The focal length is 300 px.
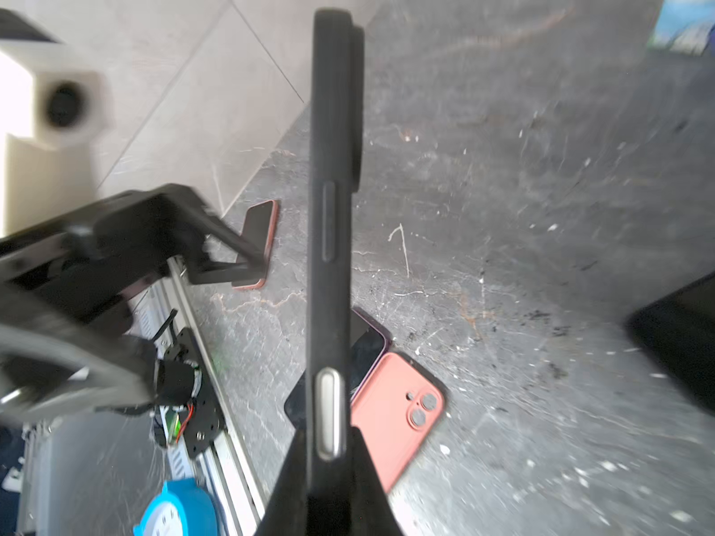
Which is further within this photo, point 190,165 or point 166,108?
point 190,165

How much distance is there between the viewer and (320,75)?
65 millimetres

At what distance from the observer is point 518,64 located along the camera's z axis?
0.387 meters

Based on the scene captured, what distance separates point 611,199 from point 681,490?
0.207 metres

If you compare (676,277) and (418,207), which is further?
(418,207)

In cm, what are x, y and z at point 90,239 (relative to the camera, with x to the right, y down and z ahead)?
(-14.0, -1.4, 14.4)

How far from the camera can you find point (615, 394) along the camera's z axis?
24.6 centimetres

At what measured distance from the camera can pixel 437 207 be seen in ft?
1.216

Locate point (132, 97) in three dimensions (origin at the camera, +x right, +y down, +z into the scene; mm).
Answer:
(-384, -272, 475)

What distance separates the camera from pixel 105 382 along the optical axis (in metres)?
0.109

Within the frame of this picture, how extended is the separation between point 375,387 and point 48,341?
27.8 centimetres

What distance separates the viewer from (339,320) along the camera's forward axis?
61 millimetres

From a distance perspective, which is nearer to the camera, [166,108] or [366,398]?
[366,398]

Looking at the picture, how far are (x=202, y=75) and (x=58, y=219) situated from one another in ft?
1.659

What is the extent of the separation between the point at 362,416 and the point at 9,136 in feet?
1.063

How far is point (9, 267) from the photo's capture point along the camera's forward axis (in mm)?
121

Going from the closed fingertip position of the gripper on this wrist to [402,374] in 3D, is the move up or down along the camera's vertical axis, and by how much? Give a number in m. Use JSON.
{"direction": "down", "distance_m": 0.053}

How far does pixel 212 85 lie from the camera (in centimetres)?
54.1

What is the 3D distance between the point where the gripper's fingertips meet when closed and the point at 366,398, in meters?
0.246

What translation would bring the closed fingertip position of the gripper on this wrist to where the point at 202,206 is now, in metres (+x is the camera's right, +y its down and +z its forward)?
(-0.092, -0.089, 0.094)

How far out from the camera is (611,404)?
245 mm

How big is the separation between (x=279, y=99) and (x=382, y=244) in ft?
1.446

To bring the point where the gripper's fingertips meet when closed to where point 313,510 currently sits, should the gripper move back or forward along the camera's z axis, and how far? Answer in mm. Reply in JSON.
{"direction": "back", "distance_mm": 34}

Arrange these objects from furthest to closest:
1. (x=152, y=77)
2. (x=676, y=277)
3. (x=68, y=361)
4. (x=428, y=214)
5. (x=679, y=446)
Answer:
(x=152, y=77)
(x=428, y=214)
(x=676, y=277)
(x=679, y=446)
(x=68, y=361)

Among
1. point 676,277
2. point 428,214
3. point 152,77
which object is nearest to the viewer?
point 676,277

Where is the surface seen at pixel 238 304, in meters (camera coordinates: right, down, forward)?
(-0.198, 0.057, 0.478)

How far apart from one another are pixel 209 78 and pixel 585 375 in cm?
67.0
